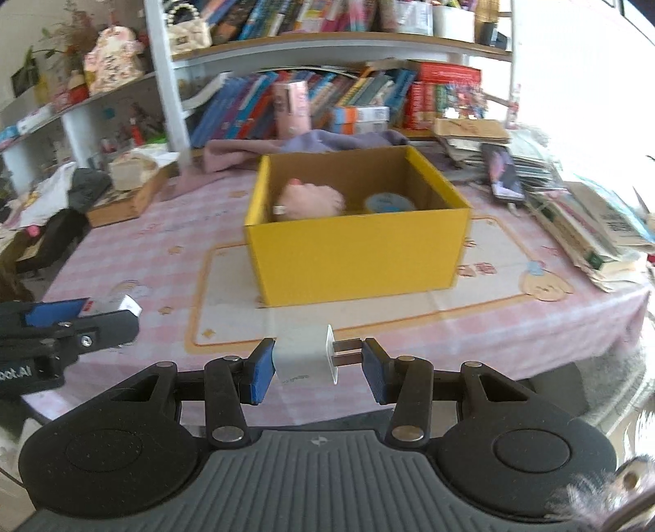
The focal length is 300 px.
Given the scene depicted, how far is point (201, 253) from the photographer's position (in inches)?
18.26

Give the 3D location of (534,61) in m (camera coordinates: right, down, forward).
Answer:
(0.872, -0.848, 0.765)

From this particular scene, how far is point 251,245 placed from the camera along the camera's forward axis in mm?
304

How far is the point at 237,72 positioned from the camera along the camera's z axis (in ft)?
2.562

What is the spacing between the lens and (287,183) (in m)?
0.470

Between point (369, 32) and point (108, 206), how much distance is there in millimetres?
727

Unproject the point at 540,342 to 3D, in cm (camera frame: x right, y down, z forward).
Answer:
(30.9, 9.6, 33.2)

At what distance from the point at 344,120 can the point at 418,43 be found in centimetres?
29.3

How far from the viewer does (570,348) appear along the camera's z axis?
1.192 feet

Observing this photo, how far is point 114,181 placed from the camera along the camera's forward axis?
572 mm

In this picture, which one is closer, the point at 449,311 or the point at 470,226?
the point at 449,311

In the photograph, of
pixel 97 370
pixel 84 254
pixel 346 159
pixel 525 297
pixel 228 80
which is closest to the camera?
pixel 97 370

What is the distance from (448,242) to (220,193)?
487 millimetres

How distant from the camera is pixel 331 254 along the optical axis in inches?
12.44

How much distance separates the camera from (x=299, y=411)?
0.379m

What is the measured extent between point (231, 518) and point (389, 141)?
30.81 inches

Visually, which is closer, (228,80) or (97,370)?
(97,370)

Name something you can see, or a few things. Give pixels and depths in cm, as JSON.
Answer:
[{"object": "pink plush toy", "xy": [311, 201], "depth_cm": 43.2}, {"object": "pink checked tablecloth", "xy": [139, 250], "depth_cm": 48.9}]
